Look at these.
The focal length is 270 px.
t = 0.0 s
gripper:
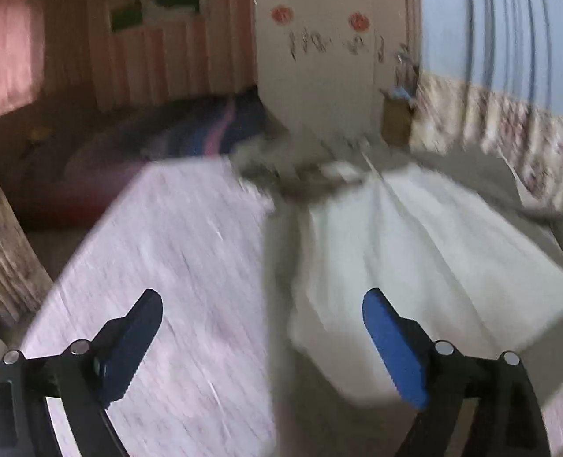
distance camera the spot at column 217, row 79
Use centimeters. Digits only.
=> 284.9
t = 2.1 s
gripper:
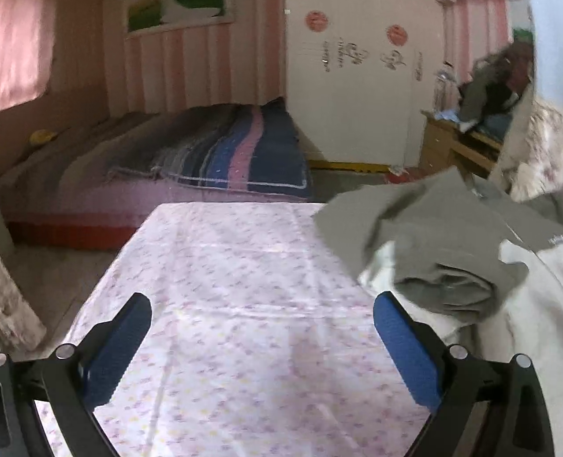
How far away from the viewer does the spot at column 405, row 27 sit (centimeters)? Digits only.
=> 184.9
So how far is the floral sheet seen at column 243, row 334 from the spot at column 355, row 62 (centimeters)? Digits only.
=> 252.7
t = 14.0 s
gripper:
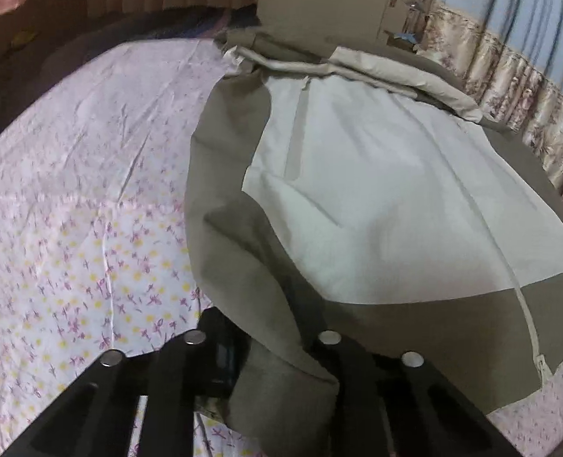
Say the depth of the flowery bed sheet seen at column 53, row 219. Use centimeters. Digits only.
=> 14.1
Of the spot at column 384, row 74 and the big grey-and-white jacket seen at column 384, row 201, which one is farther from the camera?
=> spot at column 384, row 74
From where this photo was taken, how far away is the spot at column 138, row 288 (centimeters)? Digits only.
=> 12.9
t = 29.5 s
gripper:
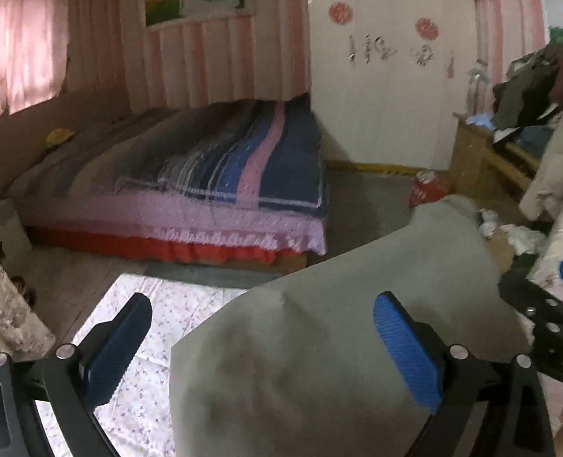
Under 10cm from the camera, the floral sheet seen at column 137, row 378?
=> No
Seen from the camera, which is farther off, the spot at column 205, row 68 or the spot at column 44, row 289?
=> spot at column 205, row 68
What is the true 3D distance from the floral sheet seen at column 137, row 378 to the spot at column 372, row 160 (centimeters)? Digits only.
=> 247.3
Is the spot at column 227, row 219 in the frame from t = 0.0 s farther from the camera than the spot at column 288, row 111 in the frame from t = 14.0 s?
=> Yes
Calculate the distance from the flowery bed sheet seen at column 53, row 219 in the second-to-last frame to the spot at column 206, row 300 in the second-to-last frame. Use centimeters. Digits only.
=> 12.8
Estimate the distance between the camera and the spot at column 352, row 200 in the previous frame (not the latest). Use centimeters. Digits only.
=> 19.2
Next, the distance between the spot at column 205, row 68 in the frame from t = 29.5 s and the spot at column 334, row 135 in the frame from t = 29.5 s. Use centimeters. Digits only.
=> 158.6
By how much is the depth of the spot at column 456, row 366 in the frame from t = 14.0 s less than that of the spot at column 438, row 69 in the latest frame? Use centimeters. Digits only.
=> 167.7
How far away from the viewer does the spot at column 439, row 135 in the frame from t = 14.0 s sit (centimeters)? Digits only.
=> 31.8
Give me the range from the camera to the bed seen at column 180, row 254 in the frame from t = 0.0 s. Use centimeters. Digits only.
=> 36.1
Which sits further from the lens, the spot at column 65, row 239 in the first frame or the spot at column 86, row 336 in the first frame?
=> spot at column 65, row 239 in the first frame
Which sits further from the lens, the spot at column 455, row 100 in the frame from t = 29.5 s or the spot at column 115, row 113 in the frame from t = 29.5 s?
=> spot at column 115, row 113 in the frame from t = 29.5 s
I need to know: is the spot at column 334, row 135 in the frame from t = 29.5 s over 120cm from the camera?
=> Yes
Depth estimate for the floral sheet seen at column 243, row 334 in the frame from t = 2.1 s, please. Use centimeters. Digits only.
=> 20.1
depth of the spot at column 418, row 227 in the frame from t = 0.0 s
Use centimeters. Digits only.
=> 38.6
